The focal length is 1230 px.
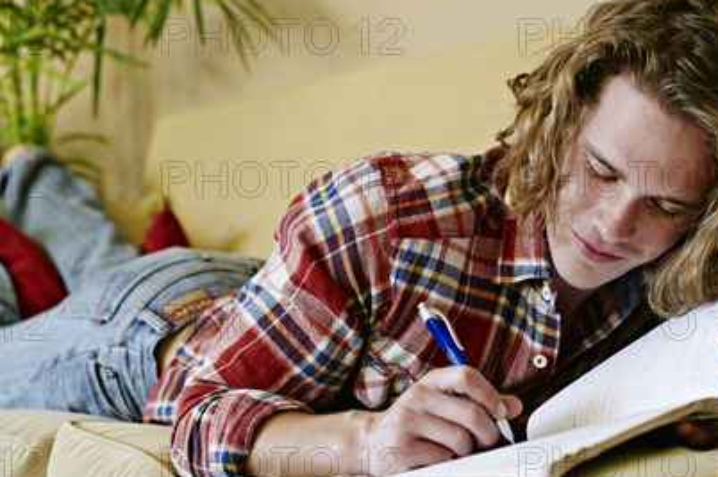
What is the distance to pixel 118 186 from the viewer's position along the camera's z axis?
291cm

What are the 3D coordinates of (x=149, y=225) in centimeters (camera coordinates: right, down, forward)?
(-36, -2, 212)

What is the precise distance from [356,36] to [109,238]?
64 centimetres

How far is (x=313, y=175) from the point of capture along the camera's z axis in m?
1.88

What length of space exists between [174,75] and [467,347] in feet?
5.50

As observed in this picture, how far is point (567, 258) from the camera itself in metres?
1.13

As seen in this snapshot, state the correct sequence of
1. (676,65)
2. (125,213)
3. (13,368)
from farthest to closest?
(125,213) → (13,368) → (676,65)

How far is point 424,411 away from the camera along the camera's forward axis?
1.00 meters

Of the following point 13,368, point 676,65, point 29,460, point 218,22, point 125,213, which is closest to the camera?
point 676,65

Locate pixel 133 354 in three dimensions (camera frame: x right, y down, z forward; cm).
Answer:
(-27, 14, 149)

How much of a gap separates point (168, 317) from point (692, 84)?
28.6 inches

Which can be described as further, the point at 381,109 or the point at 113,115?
the point at 113,115

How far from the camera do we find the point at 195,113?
2.23m

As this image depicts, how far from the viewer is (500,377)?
3.90 feet

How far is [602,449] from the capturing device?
2.82 feet

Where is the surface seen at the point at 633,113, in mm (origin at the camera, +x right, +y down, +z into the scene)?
(235, -107, 1056)

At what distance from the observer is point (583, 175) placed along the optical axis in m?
1.09

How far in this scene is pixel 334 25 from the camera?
229 centimetres

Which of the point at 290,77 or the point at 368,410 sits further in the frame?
the point at 290,77

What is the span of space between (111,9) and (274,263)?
1.20 m

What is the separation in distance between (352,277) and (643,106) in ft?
1.00

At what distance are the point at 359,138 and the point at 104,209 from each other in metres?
0.47

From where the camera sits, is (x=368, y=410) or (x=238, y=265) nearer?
(x=368, y=410)
